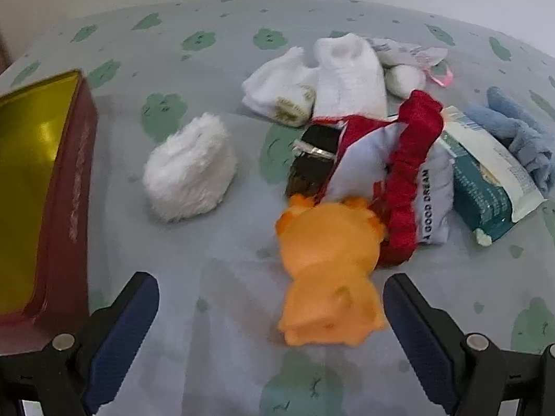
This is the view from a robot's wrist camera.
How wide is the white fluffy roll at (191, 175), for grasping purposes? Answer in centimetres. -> My estimate is 6.4 centimetres.
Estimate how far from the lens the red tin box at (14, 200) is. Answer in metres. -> It's roughly 0.217 metres from the lens.
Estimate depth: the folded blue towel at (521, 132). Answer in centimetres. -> I'd say 21.7 centimetres.
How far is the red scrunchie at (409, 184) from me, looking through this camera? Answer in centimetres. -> Close to 19.1 centimetres.
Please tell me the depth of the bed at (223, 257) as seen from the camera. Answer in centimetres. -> Approximately 19.1 centimetres.
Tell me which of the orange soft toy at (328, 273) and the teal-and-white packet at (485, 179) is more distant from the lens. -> It's the teal-and-white packet.
